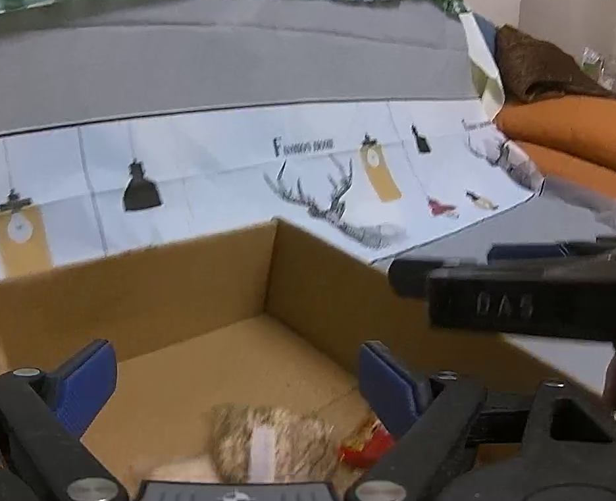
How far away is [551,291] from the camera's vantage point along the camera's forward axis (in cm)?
14.9

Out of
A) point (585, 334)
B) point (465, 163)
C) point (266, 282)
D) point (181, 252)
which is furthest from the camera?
point (465, 163)

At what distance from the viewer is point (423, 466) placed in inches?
2.75

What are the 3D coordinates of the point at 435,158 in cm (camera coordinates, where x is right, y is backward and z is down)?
(27.5, -101.2, -19.3)

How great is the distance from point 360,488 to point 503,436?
1.78 inches

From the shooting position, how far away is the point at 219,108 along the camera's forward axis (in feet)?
2.251

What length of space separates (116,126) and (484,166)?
0.865 meters

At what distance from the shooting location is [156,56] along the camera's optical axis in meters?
0.603

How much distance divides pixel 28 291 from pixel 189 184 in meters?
0.370

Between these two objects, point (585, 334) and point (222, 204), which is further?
point (222, 204)

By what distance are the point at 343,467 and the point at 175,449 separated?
12.1 cm

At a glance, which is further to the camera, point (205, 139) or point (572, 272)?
point (205, 139)

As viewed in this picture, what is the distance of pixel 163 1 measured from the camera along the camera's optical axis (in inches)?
23.27

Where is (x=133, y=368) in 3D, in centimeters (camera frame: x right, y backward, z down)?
(-14.7, -39.4, 10.3)

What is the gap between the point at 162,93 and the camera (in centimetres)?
62.0

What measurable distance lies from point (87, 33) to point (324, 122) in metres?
0.429

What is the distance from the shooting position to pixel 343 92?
0.864 meters

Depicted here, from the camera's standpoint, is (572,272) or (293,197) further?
(293,197)

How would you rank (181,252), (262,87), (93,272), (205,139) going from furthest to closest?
(262,87), (205,139), (181,252), (93,272)

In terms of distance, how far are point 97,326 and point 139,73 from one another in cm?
37.6

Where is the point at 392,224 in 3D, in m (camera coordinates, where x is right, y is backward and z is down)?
(0.145, -0.827, -0.044)

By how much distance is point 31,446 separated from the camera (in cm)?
6.5

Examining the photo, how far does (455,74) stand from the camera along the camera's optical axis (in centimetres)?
115.8
